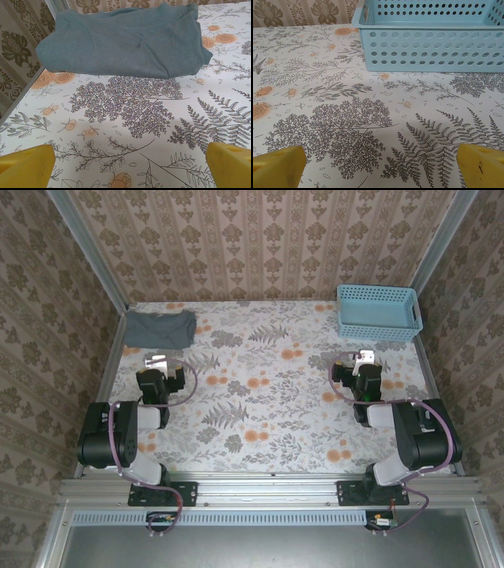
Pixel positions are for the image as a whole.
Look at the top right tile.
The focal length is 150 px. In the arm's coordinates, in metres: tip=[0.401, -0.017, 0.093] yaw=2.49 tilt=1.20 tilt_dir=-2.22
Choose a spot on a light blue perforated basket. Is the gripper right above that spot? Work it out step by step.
Light blue perforated basket: pixel (429, 47)
Where the gripper would land: (383, 184)
Offset right in the image: about 0.072 m
Offset up in the image: about 0.157 m
Image right, in the arm's axes = (cos(yaw), sin(yaw)) = (cos(2.49), sin(2.49)) = (-0.795, 0.606)
Image up, in the arm's axes = (-sin(yaw), cos(yaw)) = (-0.606, -0.795)
Move = offset right * image right + offset up * image up = 0.072 * (-0.795, 0.606) + 0.157 * (-0.606, -0.795) = (-0.152, -0.081) m
Target = tip + move = (0.401, -0.017) + (-0.152, -0.081) = (0.249, -0.098) m
Length of the move = sqrt((-0.152)^2 + (-0.081)^2) = 0.172 m
Lined up (within 0.02 m)? 0.172 >= 0.02, so no
